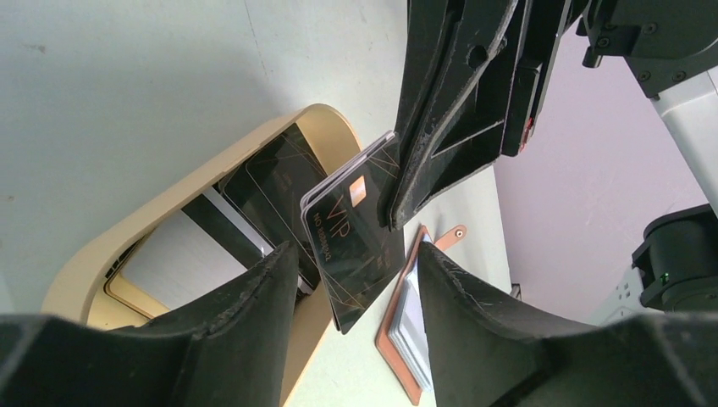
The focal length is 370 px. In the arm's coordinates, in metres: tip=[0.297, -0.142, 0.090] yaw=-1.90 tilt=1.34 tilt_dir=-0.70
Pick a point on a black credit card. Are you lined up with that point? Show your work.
Black credit card: pixel (356, 245)
Where the gripper would land if lowered straight down: (354, 248)
Gap right in the picture ≈ 0.001 m
Gap up in the picture ≈ 0.001 m
Picture right, in the arm's axes = (cos(yaw), sin(yaw)) = (cos(-1.90), sin(-1.90)) = (-0.323, -0.946)
Picture up, in the arm's axes = (-sin(yaw), cos(yaw)) = (0.946, -0.323)
Move = gap right × picture right + gap up × picture up = 0.001 × (-0.323, -0.946) + 0.001 × (0.946, -0.323) = (0.001, -0.001) m
Target = tip + move = (0.297, -0.142) + (0.001, -0.001) = (0.298, -0.143) m
Distance to move = √(0.001² + (-0.001)²) = 0.001 m
Lined up (within 0.02 m)? 0.001 < 0.02, so yes
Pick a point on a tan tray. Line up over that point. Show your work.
Tan tray: pixel (84, 267)
Where the gripper would land if lowered straight down: (354, 248)
Gap right in the picture ≈ -0.073 m
Gap up in the picture ≈ -0.010 m
Picture right, in the arm's axes = (cos(yaw), sin(yaw)) = (cos(-1.90), sin(-1.90)) = (-0.323, -0.946)
Picture up, in the arm's axes = (-sin(yaw), cos(yaw)) = (0.946, -0.323)
Move = gap right × picture right + gap up × picture up = -0.073 × (-0.323, -0.946) + (-0.010) × (0.946, -0.323) = (0.014, 0.072) m
Target = tip + move = (0.297, -0.142) + (0.014, 0.072) = (0.311, -0.070) m
Distance to move = √(0.014² + 0.072²) = 0.073 m
Lined up to begin with (within 0.02 m)? 0.073 ≥ 0.02, so no
